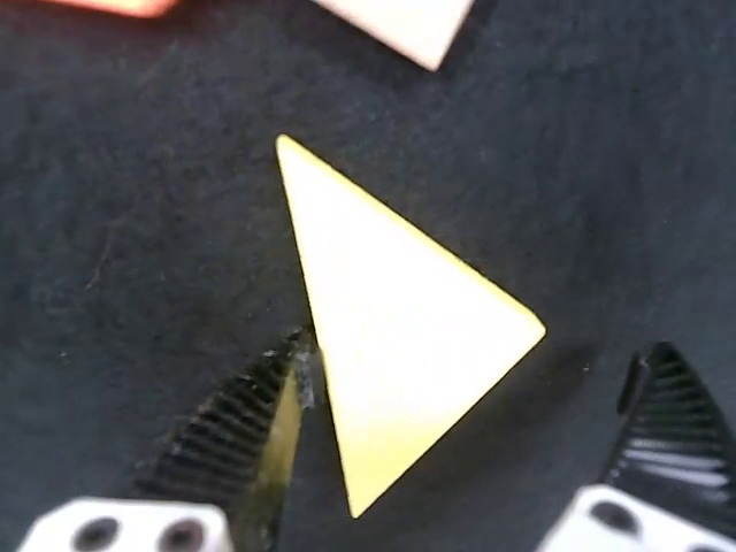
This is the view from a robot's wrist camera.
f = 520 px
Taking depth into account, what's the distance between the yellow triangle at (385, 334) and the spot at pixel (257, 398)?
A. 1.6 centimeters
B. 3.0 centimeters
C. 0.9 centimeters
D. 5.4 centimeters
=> B
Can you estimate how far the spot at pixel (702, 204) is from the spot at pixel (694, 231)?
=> 0.7 centimeters
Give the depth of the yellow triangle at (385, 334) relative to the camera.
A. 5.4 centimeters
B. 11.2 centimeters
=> B
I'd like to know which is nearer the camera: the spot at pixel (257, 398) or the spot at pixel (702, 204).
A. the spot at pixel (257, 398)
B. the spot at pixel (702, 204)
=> A
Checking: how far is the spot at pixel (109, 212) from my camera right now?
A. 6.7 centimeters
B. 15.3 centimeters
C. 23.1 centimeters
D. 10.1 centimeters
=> D
